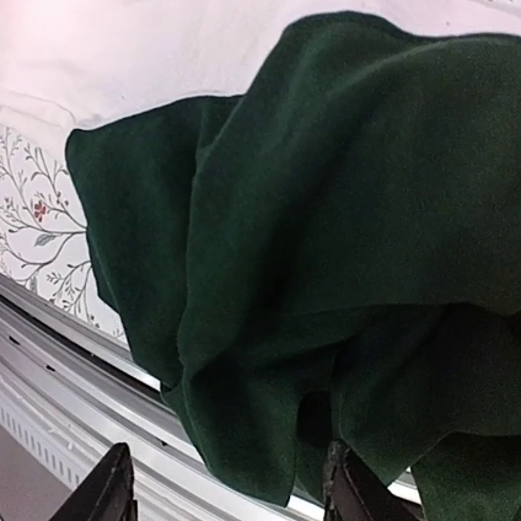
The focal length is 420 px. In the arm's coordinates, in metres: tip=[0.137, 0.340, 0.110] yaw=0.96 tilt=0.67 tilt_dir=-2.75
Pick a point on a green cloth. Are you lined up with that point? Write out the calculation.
Green cloth: at (345, 248)
Going straight down, the gripper lands at: (323, 376)
Gap right in the picture ≈ 0.014 m
Gap up in the picture ≈ 0.049 m
Picture right, in the arm's axes = (cos(yaw), sin(yaw)) = (cos(0.96), sin(0.96)) = (0.574, 0.819)
Picture up, in the arm's axes = (-sin(yaw), cos(yaw)) = (-0.819, 0.574)
Move = gap right × picture right + gap up × picture up = 0.014 × (0.574, 0.819) + 0.049 × (-0.819, 0.574) = (-0.032, 0.040) m
Target = tip + move = (0.137, 0.340) + (-0.032, 0.040) = (0.105, 0.380) m
Length of the move = √((-0.032)² + 0.040²) = 0.051 m
Lined up (within 0.02 m)? 0.051 ≥ 0.02, so no
